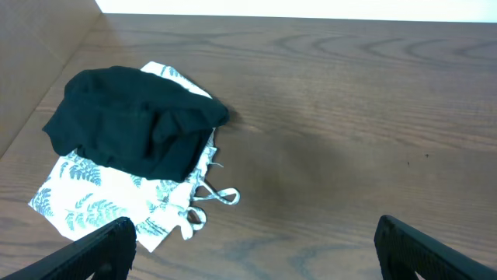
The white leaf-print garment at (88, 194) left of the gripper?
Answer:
yep
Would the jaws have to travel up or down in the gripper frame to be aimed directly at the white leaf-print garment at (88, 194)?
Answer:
down
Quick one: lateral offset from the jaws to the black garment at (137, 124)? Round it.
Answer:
15 centimeters left
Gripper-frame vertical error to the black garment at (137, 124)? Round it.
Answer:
6 centimeters down
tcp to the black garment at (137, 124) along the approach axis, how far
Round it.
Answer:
24 centimeters
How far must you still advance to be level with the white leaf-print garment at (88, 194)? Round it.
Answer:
22 centimeters
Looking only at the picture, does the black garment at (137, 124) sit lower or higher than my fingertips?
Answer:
higher
